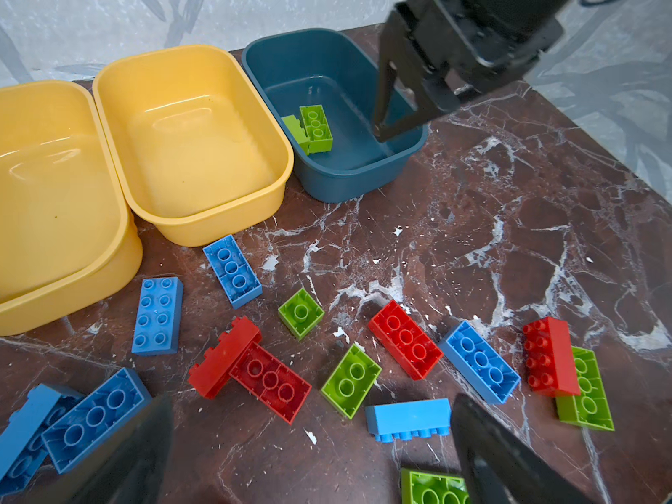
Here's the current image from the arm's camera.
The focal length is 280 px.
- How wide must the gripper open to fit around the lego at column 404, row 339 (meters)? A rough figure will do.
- I'd put it at 0.04 m.
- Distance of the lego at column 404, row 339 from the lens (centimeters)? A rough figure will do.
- The camera is 27 cm from the lego at column 404, row 339.
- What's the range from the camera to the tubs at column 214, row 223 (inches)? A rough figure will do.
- The tubs at column 214, row 223 sits about 11 in away.
